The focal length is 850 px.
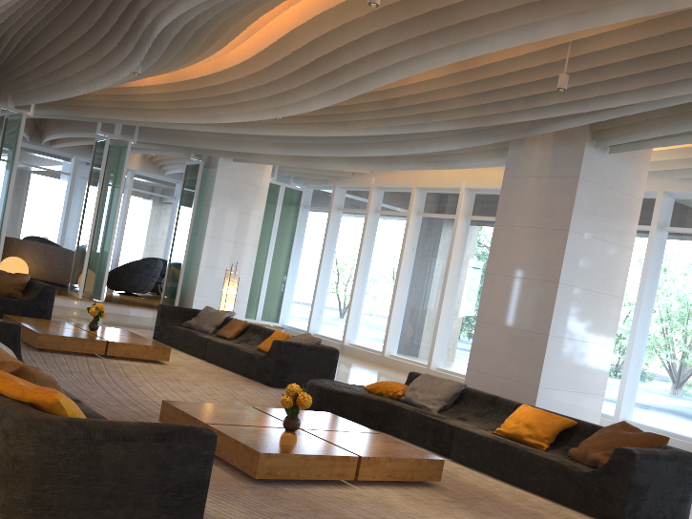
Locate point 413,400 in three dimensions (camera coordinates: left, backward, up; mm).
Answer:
(-680, -8410, -1414)

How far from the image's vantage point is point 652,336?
1168cm

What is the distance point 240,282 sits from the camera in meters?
18.2

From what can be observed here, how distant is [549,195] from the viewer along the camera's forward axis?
10.2m

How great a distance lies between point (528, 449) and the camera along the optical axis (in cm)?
682

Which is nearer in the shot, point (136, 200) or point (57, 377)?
point (57, 377)

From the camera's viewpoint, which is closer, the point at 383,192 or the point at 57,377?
the point at 57,377

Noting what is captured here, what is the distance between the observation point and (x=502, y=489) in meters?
6.57

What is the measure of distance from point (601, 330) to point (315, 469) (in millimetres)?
5817

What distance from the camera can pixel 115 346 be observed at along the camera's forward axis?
398 inches

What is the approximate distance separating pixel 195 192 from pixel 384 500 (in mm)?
13091

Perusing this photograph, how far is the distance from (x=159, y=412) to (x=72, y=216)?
17.7 m

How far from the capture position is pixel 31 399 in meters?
3.80

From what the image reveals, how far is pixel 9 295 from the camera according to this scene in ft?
41.3

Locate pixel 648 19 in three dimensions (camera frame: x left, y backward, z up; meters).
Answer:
(-2.42, -6.81, 1.92)

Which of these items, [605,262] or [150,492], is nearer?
[150,492]

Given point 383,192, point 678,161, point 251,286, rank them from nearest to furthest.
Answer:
point 678,161 < point 383,192 < point 251,286

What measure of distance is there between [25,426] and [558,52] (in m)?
6.22

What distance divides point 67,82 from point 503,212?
282 inches

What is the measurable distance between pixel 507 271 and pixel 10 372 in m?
7.17

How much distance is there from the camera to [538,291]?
32.9 ft

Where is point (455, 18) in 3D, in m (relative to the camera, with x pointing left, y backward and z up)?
(-0.91, -7.08, 1.98)

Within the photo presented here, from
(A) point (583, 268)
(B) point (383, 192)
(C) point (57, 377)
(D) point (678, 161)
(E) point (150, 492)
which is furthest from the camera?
(B) point (383, 192)
